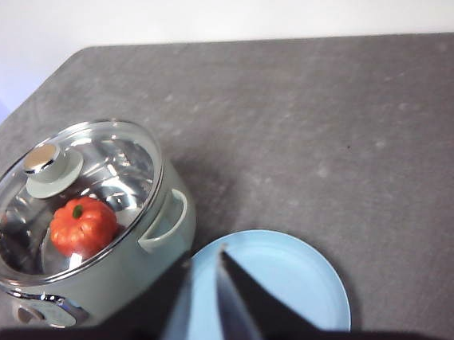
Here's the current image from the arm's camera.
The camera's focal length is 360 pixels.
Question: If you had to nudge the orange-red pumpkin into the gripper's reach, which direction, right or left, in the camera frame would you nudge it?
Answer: Right

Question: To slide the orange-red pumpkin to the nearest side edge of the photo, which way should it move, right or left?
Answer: Left

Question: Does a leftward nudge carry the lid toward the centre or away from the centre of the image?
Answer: Away from the centre

